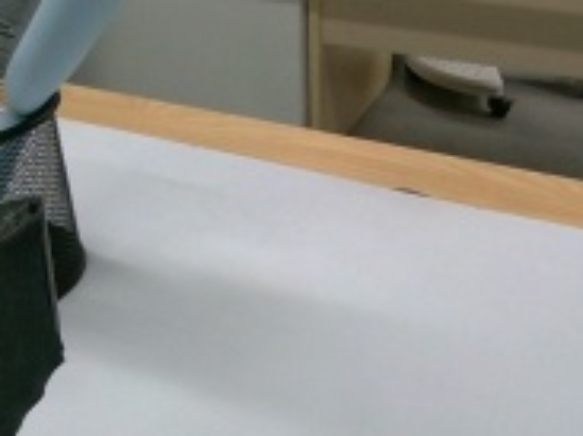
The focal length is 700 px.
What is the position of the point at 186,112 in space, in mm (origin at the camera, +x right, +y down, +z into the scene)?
(-88, -89, 585)

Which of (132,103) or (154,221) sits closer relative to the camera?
(154,221)

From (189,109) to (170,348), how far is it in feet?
1.019

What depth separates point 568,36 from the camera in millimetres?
1321

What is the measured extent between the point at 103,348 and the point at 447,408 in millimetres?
155

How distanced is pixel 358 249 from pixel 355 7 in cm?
120.8

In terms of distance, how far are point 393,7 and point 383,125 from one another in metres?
0.504

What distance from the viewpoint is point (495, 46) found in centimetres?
140.1

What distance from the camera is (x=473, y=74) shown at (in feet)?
6.271

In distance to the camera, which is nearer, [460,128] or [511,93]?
[460,128]

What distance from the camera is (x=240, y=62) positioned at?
1620 millimetres

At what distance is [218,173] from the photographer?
45.6 cm

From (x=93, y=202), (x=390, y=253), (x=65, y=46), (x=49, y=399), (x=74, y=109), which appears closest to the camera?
(x=65, y=46)

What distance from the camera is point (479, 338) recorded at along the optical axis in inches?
12.58

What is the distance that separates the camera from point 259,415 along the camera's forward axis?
28.6cm

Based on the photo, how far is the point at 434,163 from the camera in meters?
0.503

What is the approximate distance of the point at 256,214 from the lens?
41.3 cm

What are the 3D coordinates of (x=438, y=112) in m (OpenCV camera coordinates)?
(0.424, -0.304, 1.967)

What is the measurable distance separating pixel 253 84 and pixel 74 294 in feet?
4.379

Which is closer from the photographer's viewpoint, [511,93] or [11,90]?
[11,90]

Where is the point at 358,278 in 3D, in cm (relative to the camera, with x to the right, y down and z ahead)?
(3.5, 3.1, 36.0)

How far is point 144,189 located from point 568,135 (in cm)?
164.4

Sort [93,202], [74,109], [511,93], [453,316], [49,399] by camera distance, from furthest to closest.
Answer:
[511,93], [74,109], [93,202], [453,316], [49,399]
